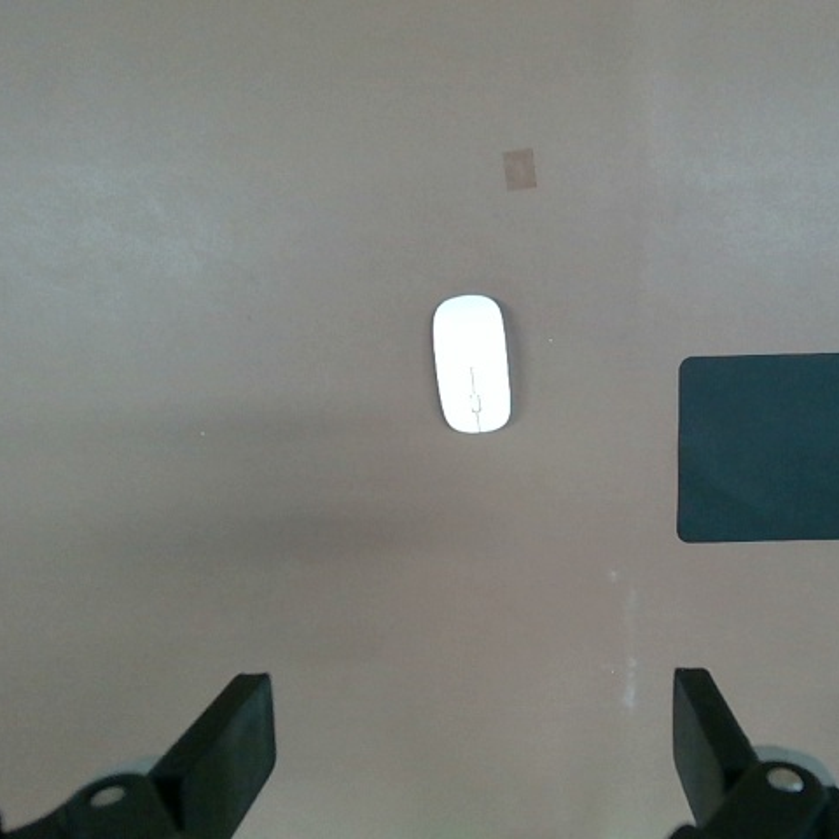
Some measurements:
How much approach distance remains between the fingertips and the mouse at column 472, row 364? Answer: Around 39.4 cm
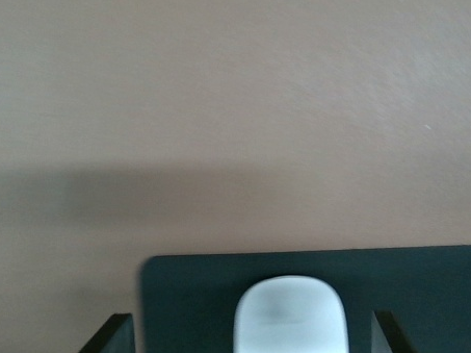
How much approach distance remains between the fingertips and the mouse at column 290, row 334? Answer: Around 4.2 cm
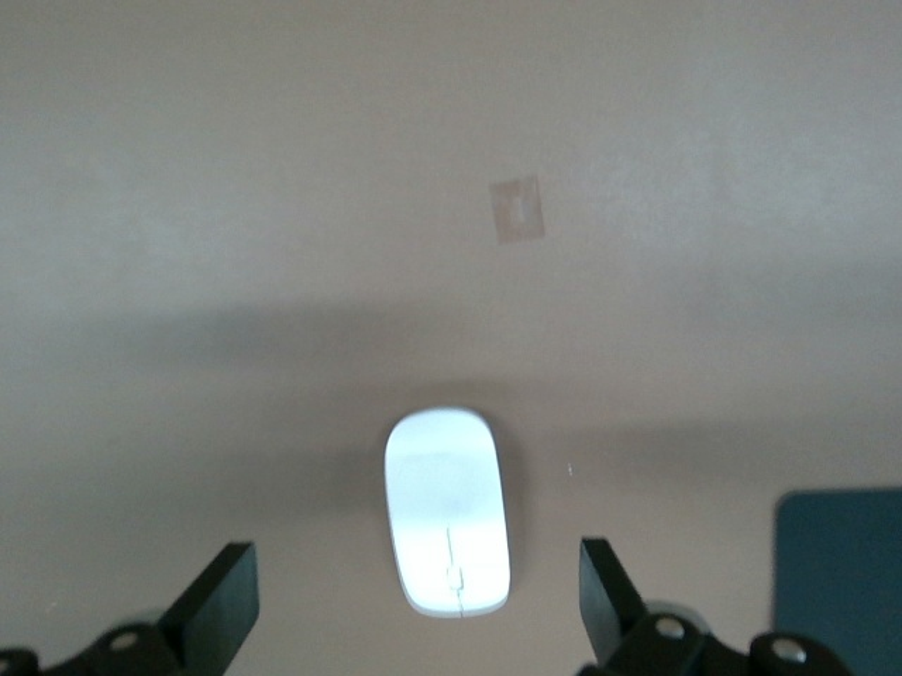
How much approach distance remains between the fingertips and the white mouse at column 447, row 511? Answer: Around 11.3 cm
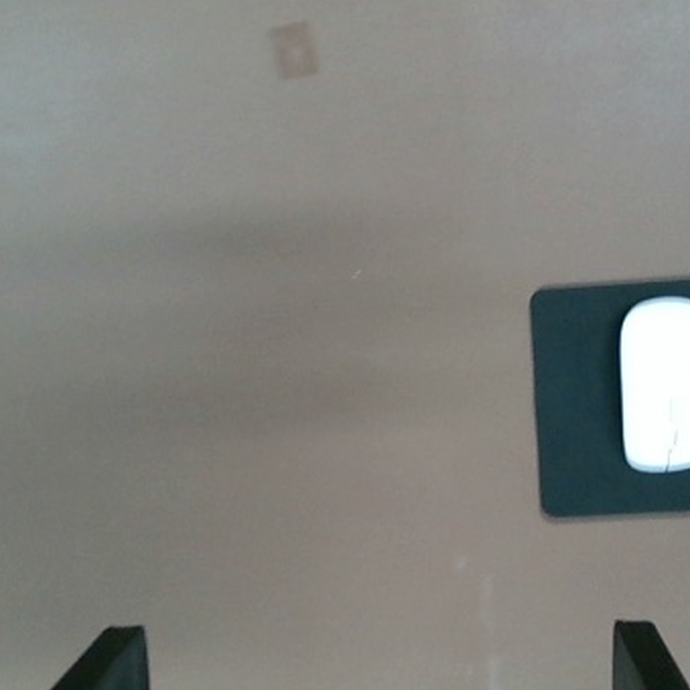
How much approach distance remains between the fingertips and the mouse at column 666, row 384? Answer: Around 32.1 cm
